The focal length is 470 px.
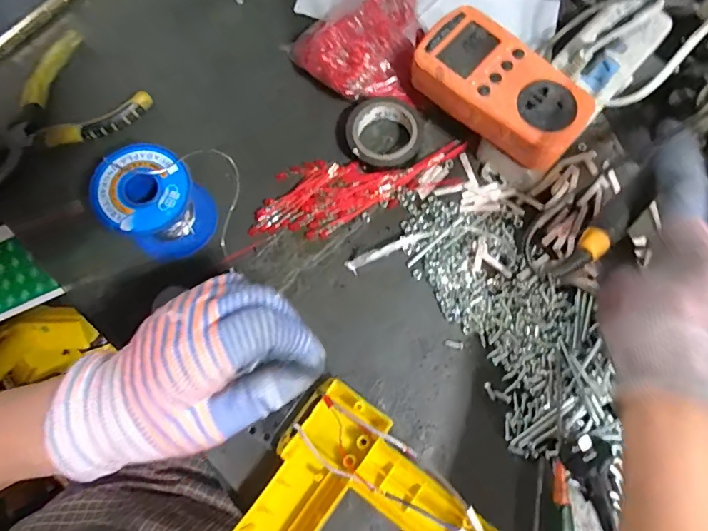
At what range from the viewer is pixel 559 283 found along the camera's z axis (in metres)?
0.353

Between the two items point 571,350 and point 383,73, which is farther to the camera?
point 383,73

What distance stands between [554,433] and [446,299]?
121mm

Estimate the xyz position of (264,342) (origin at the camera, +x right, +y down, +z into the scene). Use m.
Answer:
(-0.040, 0.035, 0.221)

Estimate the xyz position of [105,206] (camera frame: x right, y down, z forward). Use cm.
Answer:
(-15.7, -3.8, 31.8)

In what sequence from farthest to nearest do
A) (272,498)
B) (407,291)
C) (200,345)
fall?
(407,291) > (272,498) > (200,345)

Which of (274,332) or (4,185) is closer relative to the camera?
(274,332)

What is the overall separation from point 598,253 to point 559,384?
11.7 cm

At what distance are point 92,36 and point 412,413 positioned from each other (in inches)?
15.88

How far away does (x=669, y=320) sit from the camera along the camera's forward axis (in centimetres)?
22.4

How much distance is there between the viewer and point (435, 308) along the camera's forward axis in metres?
0.352

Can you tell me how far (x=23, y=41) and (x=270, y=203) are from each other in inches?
10.10

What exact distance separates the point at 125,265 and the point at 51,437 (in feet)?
0.521

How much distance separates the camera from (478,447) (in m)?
0.328

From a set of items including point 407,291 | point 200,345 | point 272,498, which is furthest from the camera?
point 407,291

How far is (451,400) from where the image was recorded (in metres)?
0.338

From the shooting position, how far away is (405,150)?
369 millimetres

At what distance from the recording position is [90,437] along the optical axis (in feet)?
0.770

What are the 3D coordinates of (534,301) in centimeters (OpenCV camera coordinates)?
(13.6, 2.7, 34.6)

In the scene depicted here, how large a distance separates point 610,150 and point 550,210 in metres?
0.086

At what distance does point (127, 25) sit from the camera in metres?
0.422

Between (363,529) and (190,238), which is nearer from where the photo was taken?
(363,529)

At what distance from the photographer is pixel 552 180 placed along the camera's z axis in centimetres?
37.4
